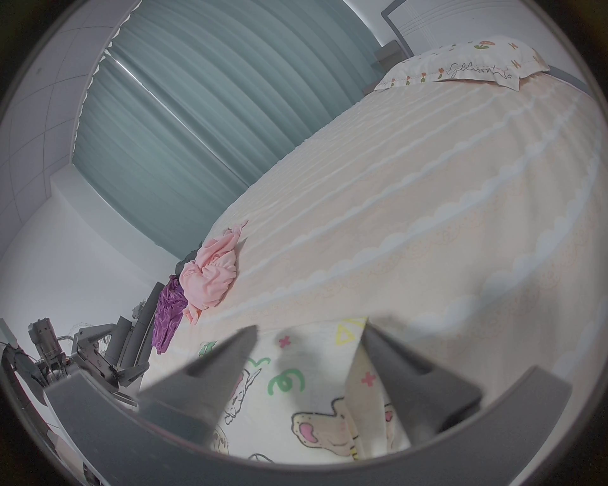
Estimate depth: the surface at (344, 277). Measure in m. 0.153
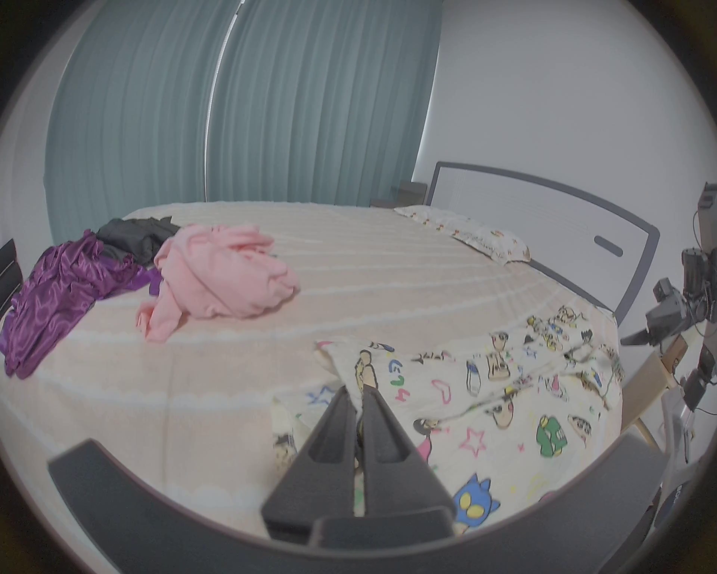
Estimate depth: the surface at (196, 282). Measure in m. 0.184
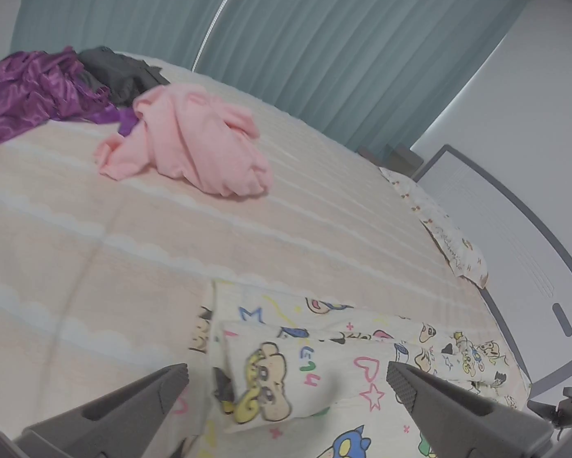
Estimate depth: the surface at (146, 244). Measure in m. 0.153
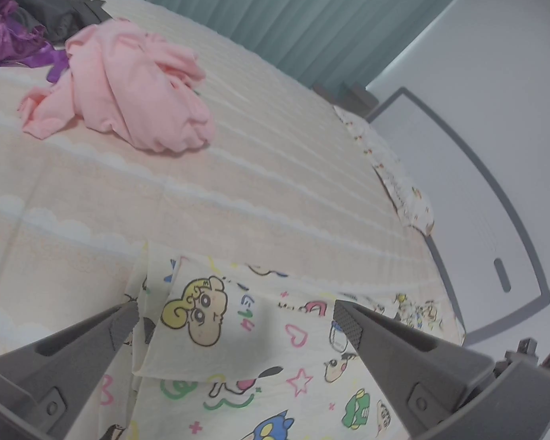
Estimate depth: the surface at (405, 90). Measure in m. 1.173
